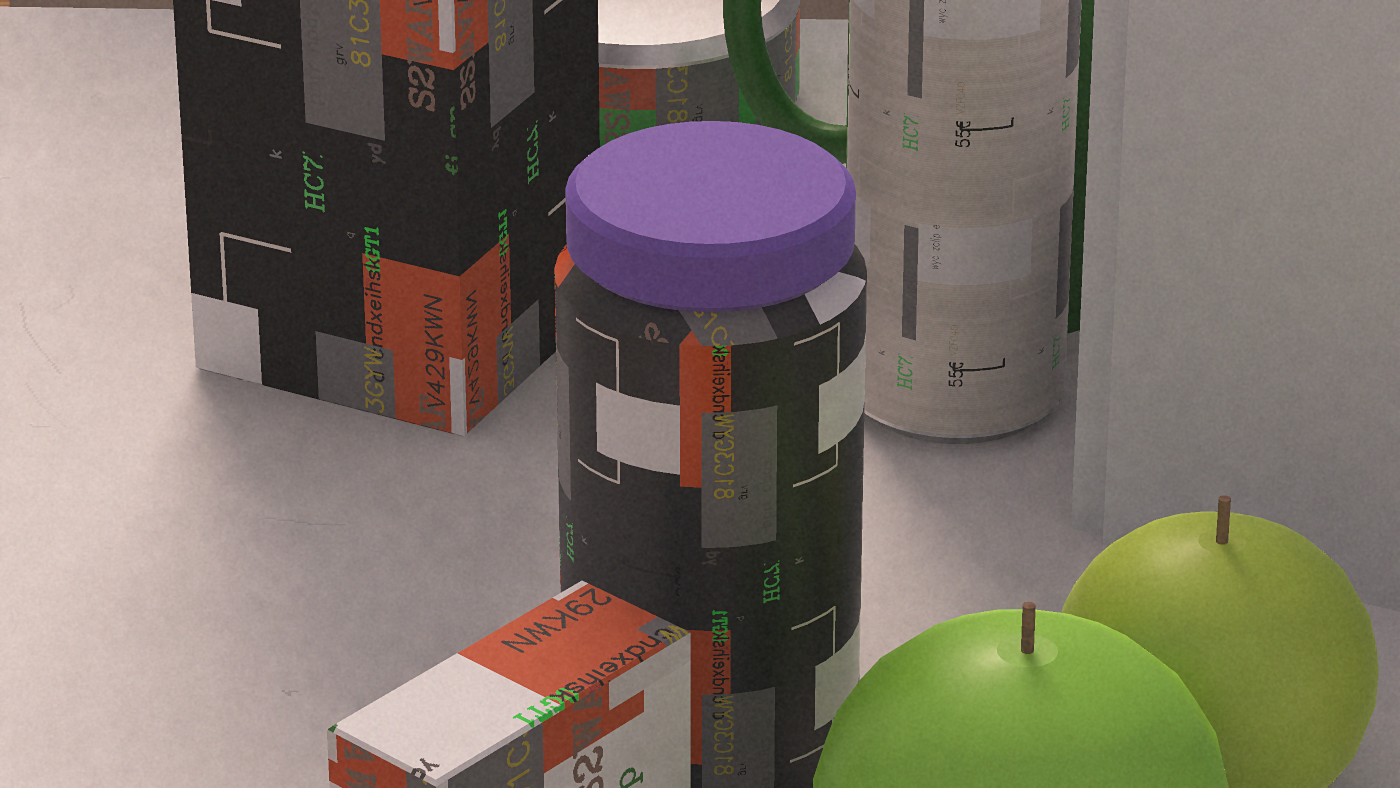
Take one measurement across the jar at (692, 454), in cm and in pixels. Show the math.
True size ≈ 6.1 cm
Opposite edges: (558, 454), (863, 454)
Size in pixels = 863 - 558 = 305 px
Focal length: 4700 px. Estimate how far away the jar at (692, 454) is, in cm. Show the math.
Depth = focal length * true size / size in pixels = 4700 * 6.1 / 305 = 94.0 cm
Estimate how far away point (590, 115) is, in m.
1.14
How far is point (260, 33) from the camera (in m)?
1.09
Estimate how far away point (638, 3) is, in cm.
124.4
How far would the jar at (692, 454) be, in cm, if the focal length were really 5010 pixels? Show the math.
Depth = focal length * true size / size in pixels = 5010 * 6.1 / 305 = 100.2 cm
